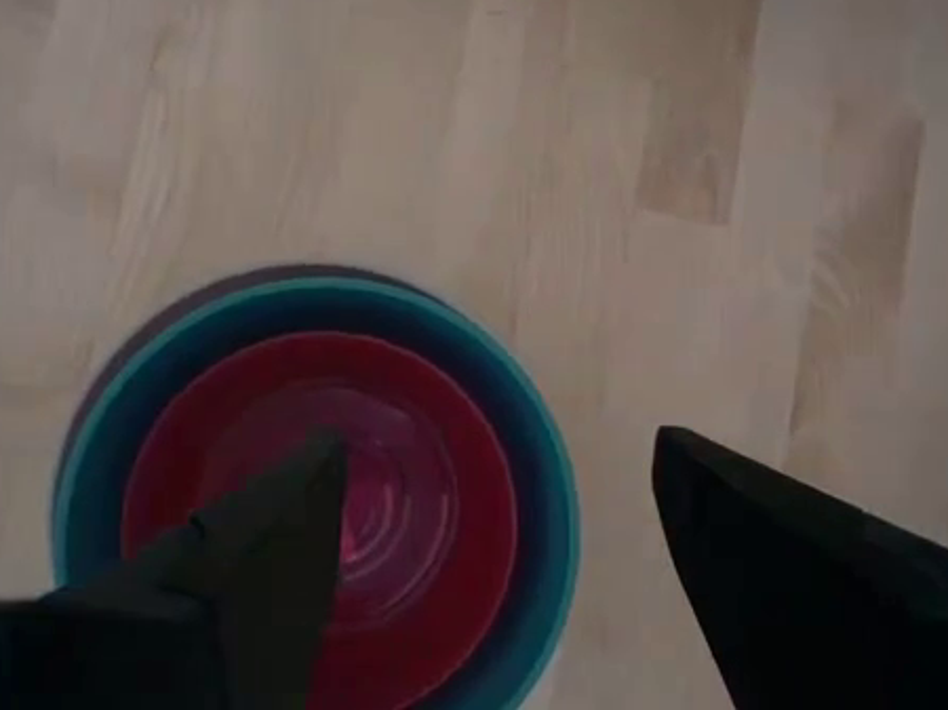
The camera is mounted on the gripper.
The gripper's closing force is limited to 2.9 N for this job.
Q1. Could you work out the full three-part move from my fingertips to the red bowl at (416, 504)? Measure in centimetres. Answer in JSON. Positive means left and up and forward.
A1. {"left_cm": 2, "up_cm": -9, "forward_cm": 12}

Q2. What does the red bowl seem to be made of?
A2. It looks like smooth, slightly shiny plastic.

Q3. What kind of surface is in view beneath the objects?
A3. It is a light wooden surface with visible grain and joined strips.

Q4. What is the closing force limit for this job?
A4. The closing force limit is 2.9 N.

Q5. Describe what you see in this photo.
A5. Some bowls are nested together on a wooden surface, with a red one sitting inside a teal one. Two dark gripper fingers reach in from the lower part of the view, and the left one is over the bowls. The picture is rather dim.

